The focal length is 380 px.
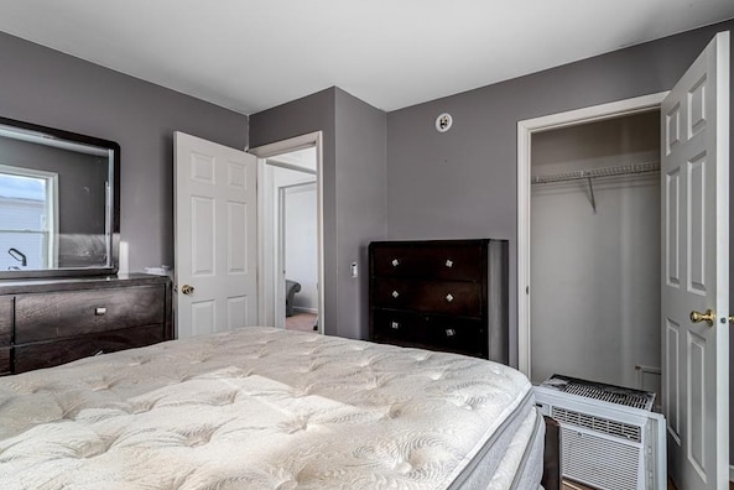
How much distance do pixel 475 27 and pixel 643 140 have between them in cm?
157

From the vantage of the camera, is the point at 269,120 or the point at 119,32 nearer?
the point at 119,32

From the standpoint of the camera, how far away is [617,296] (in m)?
2.84

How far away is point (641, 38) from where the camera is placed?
223 cm

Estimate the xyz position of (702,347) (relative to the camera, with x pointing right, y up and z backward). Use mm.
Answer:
(1414, -432, -1612)

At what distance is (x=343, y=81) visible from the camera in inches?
109

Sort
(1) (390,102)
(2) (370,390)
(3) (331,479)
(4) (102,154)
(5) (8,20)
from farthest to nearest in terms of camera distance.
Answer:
1. (1) (390,102)
2. (4) (102,154)
3. (5) (8,20)
4. (2) (370,390)
5. (3) (331,479)

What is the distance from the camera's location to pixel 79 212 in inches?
94.8

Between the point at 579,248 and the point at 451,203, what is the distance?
1069mm

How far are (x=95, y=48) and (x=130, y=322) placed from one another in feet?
5.43

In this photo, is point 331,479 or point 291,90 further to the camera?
point 291,90

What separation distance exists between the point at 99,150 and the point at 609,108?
3227mm

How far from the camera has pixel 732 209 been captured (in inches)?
79.1

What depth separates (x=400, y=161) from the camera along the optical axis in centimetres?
328

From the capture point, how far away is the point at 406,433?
2.54 ft

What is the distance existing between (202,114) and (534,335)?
3269mm

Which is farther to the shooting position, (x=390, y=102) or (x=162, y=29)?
(x=390, y=102)

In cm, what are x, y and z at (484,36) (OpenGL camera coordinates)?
(68, 120, -223)

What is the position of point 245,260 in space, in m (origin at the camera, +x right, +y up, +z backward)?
(-1.01, -0.13, -3.19)

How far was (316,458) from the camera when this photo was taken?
0.68m

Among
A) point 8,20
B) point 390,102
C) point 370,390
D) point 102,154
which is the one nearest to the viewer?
point 370,390

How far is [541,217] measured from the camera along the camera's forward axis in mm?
3174

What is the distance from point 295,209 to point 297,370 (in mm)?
6147
